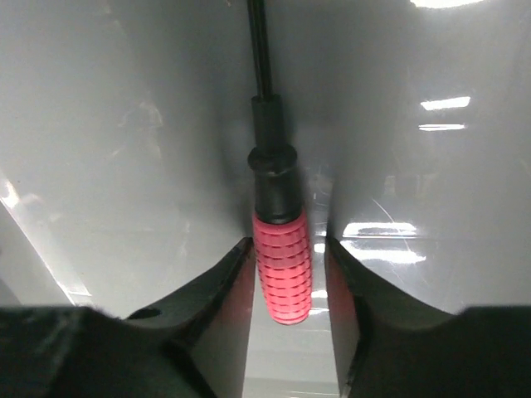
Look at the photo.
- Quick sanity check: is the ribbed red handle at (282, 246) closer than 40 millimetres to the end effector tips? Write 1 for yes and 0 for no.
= 1
